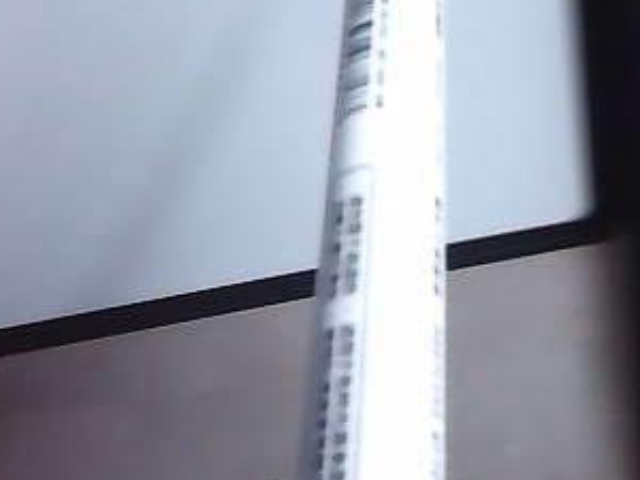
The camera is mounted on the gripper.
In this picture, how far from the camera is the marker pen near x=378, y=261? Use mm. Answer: 112 mm.
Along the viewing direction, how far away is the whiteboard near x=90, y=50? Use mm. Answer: 414 mm.
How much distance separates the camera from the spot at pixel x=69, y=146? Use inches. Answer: 17.4 in.
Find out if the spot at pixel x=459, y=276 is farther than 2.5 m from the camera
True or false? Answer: False.
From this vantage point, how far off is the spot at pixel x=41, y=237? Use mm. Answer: 472 mm.
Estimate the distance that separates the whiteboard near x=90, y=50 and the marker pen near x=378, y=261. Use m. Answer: 0.329 m.
